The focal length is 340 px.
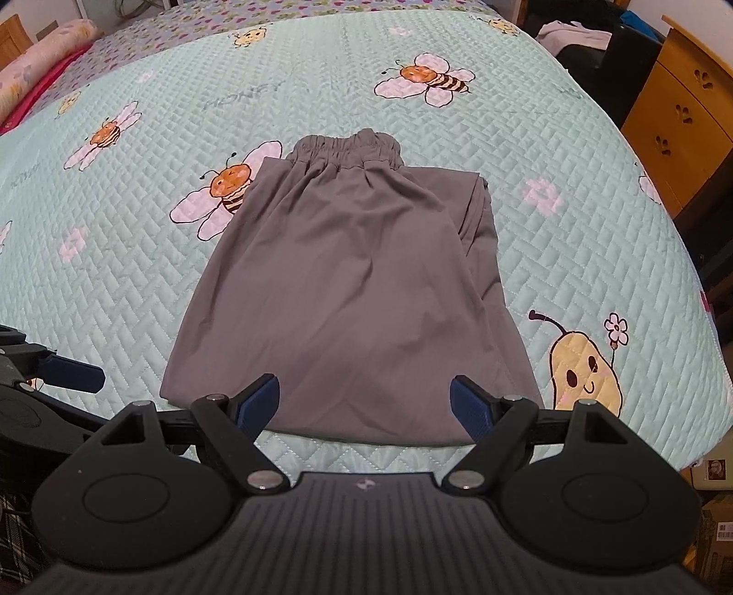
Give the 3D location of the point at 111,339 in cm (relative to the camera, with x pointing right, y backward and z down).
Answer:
(-25.9, -27.0, 3.8)

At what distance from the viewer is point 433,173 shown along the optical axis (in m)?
0.332

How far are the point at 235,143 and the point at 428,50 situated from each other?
0.393 meters

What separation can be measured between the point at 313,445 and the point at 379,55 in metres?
0.593

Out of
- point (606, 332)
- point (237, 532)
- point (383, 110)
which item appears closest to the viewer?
point (237, 532)

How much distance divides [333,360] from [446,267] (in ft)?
0.379

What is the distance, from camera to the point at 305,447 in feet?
0.762

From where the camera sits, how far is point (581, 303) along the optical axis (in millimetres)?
275

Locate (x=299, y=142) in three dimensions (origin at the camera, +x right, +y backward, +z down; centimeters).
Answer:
(-7.7, -34.2, -17.6)

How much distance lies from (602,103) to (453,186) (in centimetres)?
110.6

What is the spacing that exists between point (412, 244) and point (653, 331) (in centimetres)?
26.6

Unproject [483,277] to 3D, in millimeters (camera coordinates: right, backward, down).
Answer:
(95, -274, -20)

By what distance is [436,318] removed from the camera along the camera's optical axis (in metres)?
0.254

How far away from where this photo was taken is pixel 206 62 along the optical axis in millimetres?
521

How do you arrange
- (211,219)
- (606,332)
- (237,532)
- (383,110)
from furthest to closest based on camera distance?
(383,110) > (211,219) > (606,332) > (237,532)

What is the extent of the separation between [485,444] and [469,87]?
1.718 ft

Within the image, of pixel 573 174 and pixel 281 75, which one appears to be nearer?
pixel 573 174

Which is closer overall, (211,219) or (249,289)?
(249,289)

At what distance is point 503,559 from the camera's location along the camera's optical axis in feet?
0.124

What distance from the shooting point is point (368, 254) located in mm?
281

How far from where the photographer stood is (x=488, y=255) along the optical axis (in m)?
0.284

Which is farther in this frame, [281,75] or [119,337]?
[281,75]

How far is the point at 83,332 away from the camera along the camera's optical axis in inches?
10.71
